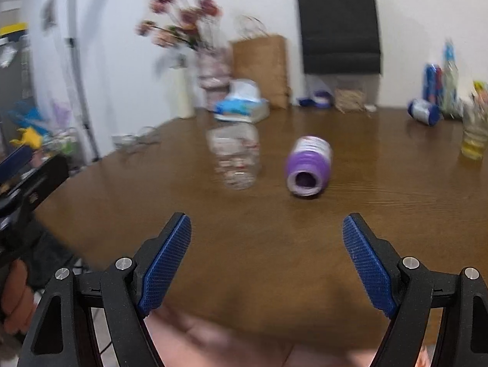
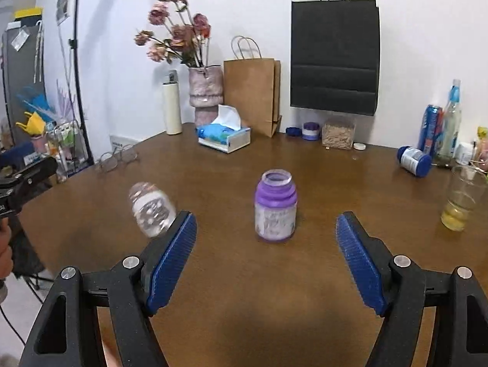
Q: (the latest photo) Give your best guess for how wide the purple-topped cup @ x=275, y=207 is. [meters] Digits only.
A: 0.062
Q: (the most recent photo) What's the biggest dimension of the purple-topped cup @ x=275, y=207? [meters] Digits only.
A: 0.113
